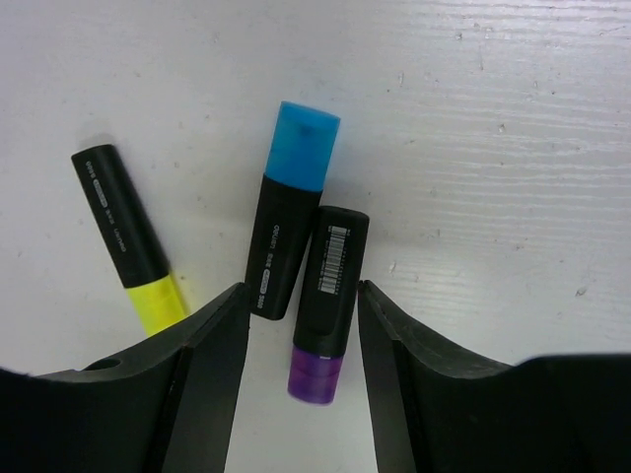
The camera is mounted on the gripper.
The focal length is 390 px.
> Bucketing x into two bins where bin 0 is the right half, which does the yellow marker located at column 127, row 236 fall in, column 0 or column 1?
column 1
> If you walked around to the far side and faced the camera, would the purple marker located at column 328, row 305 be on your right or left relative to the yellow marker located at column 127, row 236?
left
